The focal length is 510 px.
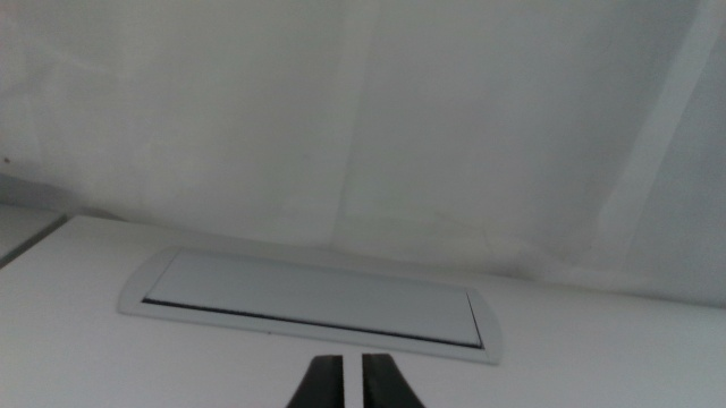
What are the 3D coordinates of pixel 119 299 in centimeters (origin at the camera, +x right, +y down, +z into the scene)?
(-20.7, 7.7, 42.9)

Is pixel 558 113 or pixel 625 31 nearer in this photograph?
pixel 625 31

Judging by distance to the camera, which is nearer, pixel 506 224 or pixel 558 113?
pixel 558 113

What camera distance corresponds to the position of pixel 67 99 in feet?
1.686

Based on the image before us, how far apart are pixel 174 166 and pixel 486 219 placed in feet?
1.096

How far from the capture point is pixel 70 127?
0.528 metres

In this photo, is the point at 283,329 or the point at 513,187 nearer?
the point at 283,329

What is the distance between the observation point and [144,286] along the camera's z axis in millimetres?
453

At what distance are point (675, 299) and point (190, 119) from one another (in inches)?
22.08

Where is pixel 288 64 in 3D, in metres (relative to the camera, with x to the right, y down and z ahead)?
(-0.074, -0.134, 0.480)

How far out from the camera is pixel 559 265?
57.4 centimetres

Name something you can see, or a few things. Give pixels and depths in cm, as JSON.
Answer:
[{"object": "flat grey-framed rectangular panel", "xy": [312, 303], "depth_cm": 46.9}]

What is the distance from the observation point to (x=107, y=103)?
512 millimetres

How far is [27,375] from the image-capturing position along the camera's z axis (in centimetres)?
34.3

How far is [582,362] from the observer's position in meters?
0.445

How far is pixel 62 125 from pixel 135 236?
13.5 centimetres

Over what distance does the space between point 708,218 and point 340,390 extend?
23.08 inches

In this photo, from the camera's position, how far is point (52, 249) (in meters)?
0.490
